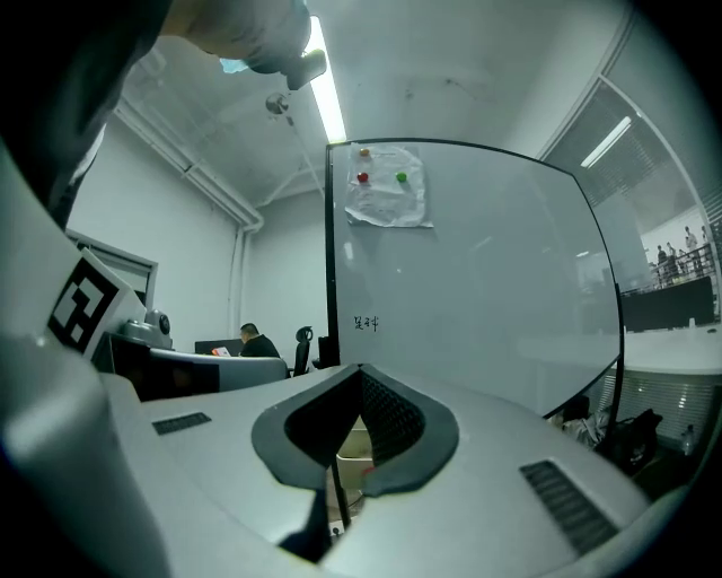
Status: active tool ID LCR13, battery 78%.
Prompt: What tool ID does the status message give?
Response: LCR13

Prompt: What distance separates pixel <325, 224> from the board at pixel <475, 282>?
Response: 372 mm

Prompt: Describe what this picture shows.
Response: A wide-angle view past a gripper shows an office with a large whiteboard that has a crinkled sheet held up on it, and a person in dark clothes sitting at a desk in the background.

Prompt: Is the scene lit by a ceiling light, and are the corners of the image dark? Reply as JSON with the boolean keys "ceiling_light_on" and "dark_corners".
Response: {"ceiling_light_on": true, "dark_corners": true}

Prompt: Distance of pixel <231, 371> relative to pixel <222, 324>?
Response: 2632 mm

